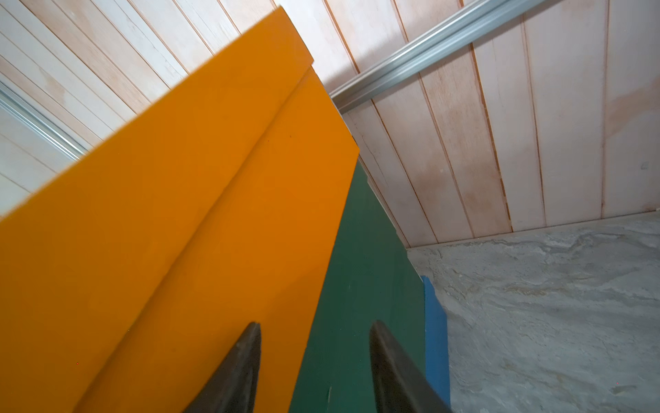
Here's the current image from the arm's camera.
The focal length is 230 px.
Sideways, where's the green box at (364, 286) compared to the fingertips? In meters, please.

Right 0.040 m

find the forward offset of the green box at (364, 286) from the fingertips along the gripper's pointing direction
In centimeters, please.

9.1 cm

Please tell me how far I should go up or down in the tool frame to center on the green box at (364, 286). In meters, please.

Down 0.066 m

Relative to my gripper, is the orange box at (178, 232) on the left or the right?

Left

